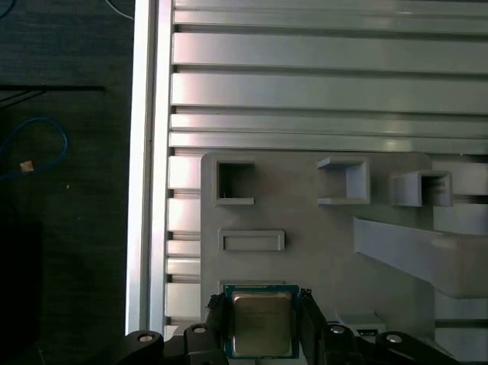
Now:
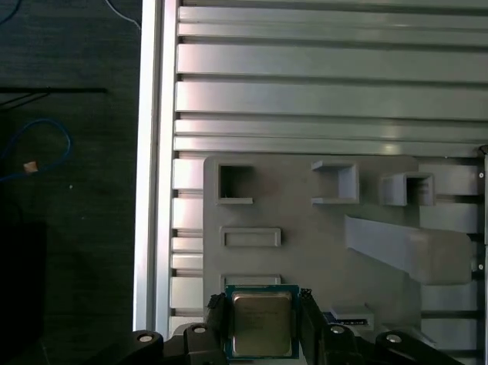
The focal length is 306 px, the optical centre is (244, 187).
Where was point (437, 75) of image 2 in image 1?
[451, 67]
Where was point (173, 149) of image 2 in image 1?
[169, 146]
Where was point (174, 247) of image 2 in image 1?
[169, 251]
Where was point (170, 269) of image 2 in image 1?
[165, 274]
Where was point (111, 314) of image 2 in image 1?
[109, 316]
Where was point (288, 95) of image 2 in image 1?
[292, 88]
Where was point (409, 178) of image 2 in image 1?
[424, 176]
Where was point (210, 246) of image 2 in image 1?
[208, 249]
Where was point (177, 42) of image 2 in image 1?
[173, 31]
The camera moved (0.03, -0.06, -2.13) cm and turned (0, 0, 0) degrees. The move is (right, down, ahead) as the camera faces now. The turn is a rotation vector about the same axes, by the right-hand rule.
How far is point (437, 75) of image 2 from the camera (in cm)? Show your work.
Match in image 1: (451, 67)
Lens distortion: small
Corrected for the turn = (451, 67) rotated by (0, 0, 0) degrees = (451, 67)
Shift in x = 451 - 437 = 14 px
Pixels from centre = 451 - 244 = 207 px
Depth = (focal length * move right - pixels from centre * move ahead) / shift = (306 * 0.03 - 207 * (-2.13)) / 14 = (9.18 - (-440.91)) / 14 = 450.09 / 14 = 32.1 cm
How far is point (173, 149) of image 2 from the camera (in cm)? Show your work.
Match in image 1: (169, 146)
Lens distortion: small
Corrected for the turn = (169, 146) rotated by (0, 0, 0) degrees = (169, 146)
Shift in x = 169 - 173 = -4 px, too small to triangulate
Depth ~ 31.3 cm
